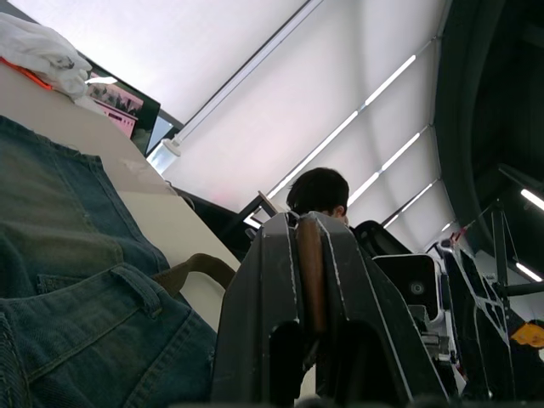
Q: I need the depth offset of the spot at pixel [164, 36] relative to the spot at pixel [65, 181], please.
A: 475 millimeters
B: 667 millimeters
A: B: 667 millimeters
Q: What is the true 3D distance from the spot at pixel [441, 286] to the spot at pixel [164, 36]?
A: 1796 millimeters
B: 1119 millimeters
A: B: 1119 millimeters
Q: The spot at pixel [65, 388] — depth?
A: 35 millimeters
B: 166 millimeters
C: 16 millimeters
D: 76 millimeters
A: B: 166 millimeters
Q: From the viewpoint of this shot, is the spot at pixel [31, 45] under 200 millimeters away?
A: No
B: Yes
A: A: No
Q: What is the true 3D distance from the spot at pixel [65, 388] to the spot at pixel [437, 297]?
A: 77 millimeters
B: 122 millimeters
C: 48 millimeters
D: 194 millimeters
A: D: 194 millimeters
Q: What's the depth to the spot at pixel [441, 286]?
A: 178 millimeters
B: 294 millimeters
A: A: 178 millimeters
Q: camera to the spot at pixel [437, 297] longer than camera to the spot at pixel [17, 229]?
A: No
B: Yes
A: A: No
